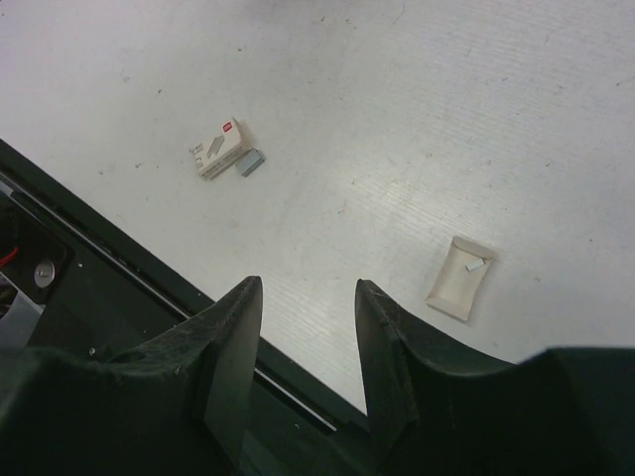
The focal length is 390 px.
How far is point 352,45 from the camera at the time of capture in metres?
0.334

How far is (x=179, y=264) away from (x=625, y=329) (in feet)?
1.132

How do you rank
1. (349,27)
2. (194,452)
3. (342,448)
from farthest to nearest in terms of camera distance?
(349,27), (342,448), (194,452)

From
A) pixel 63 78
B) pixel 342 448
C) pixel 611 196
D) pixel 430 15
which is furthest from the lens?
pixel 63 78

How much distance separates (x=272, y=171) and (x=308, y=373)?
0.172 m

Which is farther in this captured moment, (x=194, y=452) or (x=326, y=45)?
(x=326, y=45)

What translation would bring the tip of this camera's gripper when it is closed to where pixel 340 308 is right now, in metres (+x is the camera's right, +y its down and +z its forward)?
(0.023, 0.038, 0.156)

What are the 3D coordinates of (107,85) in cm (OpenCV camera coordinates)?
(-23.2, -16.9, 43.2)

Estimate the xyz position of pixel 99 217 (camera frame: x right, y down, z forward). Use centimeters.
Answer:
(-22.9, -2.0, 41.1)

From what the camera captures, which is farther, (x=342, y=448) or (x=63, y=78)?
(x=63, y=78)

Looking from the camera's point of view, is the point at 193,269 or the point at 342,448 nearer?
the point at 342,448

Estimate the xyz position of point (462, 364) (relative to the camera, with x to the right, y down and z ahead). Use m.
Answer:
(0.026, 0.022, 0.067)

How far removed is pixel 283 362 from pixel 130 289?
176mm

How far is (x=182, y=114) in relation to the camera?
0.389 m

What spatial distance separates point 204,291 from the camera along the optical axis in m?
0.350

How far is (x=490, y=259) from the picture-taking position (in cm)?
27.0

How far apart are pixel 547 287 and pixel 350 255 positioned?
138 millimetres

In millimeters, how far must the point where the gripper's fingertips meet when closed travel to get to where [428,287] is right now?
161

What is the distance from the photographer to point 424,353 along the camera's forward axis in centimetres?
7.6

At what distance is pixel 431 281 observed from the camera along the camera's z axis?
285mm

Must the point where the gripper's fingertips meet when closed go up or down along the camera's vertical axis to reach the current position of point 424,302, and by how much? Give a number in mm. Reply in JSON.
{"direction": "down", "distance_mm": 30}

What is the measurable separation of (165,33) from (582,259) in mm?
438

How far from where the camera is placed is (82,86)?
0.447 m

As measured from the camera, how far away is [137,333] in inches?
14.53

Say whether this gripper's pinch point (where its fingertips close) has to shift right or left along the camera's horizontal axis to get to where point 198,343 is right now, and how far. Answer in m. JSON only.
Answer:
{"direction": "left", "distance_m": 0.022}

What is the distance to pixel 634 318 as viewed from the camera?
0.240m

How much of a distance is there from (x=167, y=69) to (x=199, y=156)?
125 millimetres
